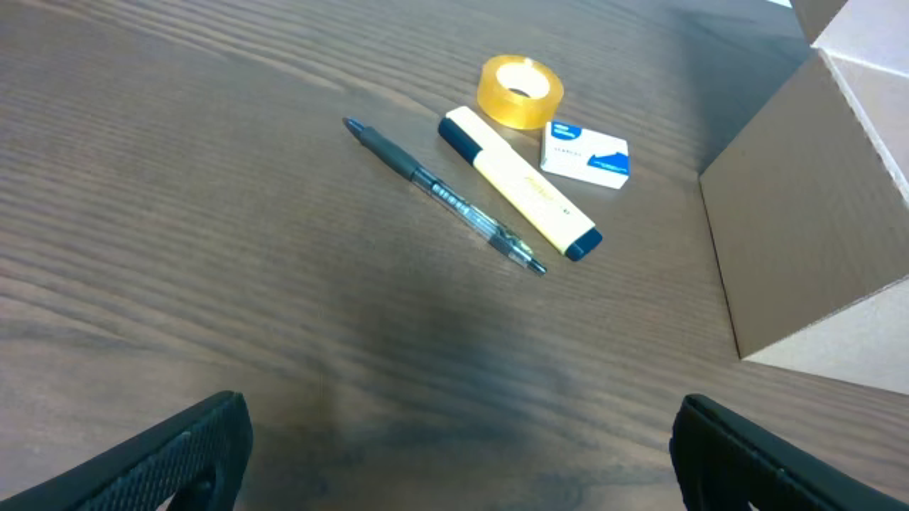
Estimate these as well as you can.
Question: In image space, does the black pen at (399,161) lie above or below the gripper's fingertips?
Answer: Above

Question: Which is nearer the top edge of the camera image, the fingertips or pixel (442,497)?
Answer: The fingertips

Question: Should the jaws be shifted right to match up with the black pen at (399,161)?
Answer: No

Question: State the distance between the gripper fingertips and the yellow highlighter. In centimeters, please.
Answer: 17.9 cm

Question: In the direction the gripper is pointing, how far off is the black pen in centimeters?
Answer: 18.1 cm

